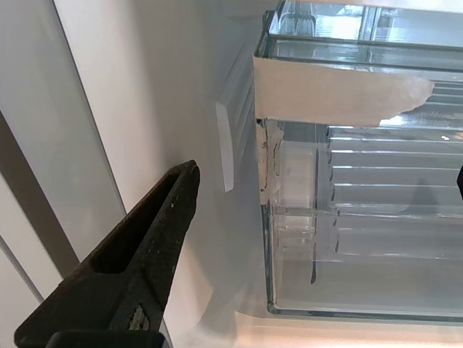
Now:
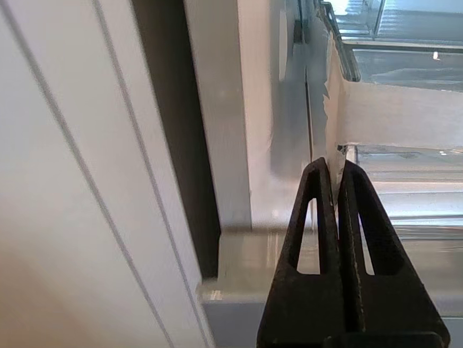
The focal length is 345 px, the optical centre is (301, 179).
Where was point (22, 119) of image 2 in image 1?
out of view
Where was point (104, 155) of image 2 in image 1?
out of view
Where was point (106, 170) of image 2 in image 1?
out of view
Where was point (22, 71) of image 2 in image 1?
out of view
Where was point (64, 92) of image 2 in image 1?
out of view
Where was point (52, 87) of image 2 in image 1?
out of view
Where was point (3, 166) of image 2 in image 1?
out of view
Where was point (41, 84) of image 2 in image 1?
out of view
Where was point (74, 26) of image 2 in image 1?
out of view
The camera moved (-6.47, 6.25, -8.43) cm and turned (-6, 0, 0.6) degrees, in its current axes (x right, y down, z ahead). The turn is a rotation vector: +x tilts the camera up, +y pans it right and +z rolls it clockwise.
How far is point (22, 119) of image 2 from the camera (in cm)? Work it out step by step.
Same point in image 1: out of view, so can't triangulate
Depth ≈ 25.3 cm
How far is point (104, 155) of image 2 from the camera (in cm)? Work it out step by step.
Same point in image 1: out of view, so can't triangulate
Depth ≈ 27.6 cm
